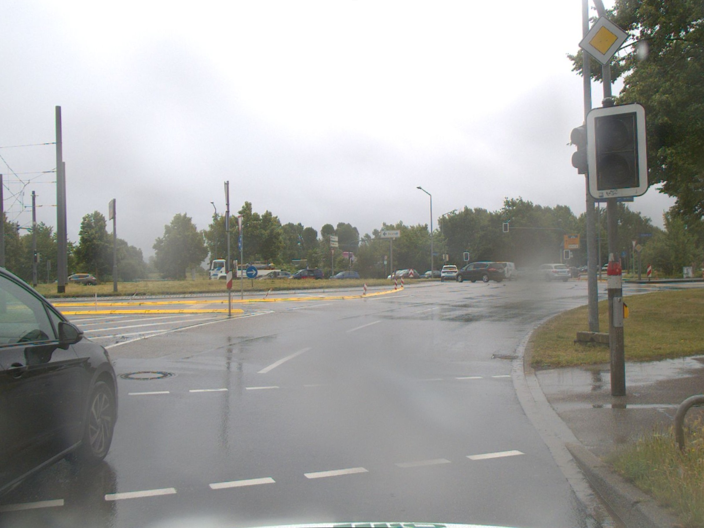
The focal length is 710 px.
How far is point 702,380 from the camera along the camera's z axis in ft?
29.3

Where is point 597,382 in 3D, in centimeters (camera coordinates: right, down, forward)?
(317, 146, 920)

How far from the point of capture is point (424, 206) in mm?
45581

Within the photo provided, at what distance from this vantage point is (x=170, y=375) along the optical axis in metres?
9.70

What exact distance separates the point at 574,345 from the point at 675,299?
46.8 ft

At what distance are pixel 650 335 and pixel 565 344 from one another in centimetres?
247

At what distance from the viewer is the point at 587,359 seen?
10781 millimetres

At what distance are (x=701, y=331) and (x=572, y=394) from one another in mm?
8040

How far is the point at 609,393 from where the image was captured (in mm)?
8382

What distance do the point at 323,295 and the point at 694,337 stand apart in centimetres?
1866

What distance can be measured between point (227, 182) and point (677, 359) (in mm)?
13161

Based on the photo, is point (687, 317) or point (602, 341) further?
point (687, 317)

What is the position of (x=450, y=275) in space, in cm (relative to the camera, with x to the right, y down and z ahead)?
(955, 105, 6868)

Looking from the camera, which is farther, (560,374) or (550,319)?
(550,319)

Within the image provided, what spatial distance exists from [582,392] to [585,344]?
13.0 ft

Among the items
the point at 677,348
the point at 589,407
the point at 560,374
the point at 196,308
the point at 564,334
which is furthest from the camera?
the point at 196,308

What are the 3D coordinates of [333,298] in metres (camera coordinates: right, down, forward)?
(-0.73, 1.31, 28.62)

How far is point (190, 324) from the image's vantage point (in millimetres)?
17769

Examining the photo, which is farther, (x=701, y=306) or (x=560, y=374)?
(x=701, y=306)

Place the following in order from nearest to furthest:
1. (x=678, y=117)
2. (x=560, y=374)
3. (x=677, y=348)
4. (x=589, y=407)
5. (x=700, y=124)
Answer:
(x=589, y=407) → (x=560, y=374) → (x=677, y=348) → (x=700, y=124) → (x=678, y=117)

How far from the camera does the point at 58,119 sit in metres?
34.0

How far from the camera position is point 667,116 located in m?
15.4

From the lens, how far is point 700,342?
40.9 feet
